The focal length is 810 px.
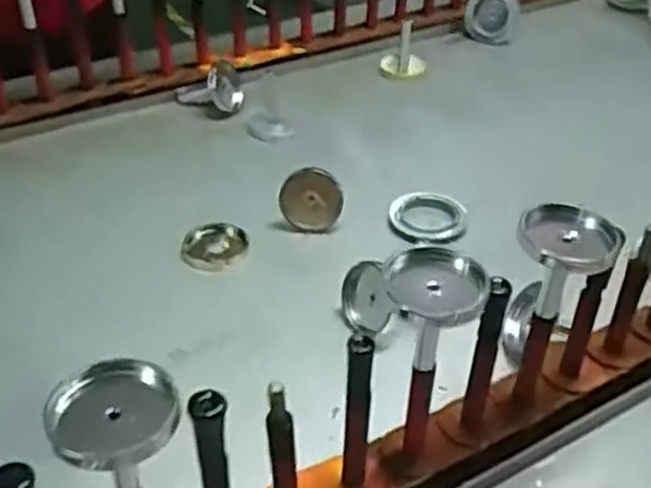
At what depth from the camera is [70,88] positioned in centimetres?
101.3

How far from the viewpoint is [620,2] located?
128.5 centimetres

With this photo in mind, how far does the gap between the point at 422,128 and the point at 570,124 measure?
184mm

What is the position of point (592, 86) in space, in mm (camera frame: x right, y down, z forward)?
(356, -210, 1073)

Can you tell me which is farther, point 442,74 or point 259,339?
point 442,74

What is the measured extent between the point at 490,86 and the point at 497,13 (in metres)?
0.14

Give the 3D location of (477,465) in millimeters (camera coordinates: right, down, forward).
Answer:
(111, 162, 591)

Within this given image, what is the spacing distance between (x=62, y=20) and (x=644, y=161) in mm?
696

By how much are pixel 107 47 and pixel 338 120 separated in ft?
0.97

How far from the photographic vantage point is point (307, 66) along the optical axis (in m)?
1.12

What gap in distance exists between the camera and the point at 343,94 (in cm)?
107.2

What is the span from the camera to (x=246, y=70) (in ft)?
3.54

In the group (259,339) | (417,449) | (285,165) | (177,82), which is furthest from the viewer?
(177,82)

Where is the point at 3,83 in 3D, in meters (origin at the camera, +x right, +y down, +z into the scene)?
(-0.379, -0.190, 0.975)

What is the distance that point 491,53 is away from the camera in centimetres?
117.4

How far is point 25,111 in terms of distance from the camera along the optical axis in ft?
3.30

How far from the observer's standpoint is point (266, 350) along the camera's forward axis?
718mm

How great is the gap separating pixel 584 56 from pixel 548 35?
91 millimetres

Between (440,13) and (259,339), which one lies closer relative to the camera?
(259,339)

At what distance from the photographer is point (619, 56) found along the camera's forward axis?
3.730ft

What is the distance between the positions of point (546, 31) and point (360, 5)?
0.30 m

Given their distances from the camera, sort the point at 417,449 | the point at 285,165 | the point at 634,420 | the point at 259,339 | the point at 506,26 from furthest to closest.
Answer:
the point at 506,26 → the point at 285,165 → the point at 259,339 → the point at 634,420 → the point at 417,449

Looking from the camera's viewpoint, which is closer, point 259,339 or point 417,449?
point 417,449
